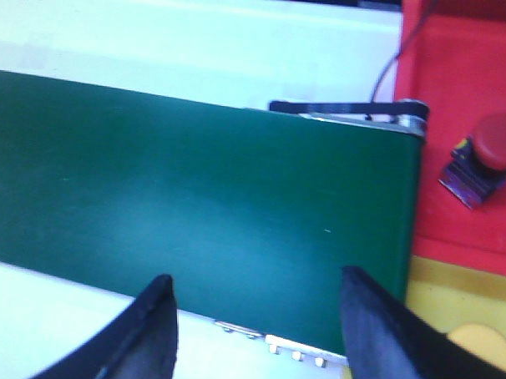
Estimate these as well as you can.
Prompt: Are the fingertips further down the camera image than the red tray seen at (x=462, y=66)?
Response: yes

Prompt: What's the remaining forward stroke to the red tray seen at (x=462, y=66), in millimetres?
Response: approximately 282 millimetres

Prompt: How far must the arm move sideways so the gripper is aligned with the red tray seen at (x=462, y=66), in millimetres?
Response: right 185 millimetres

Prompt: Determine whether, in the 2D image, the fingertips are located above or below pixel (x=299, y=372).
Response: above

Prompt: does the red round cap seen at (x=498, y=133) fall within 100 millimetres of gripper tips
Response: no

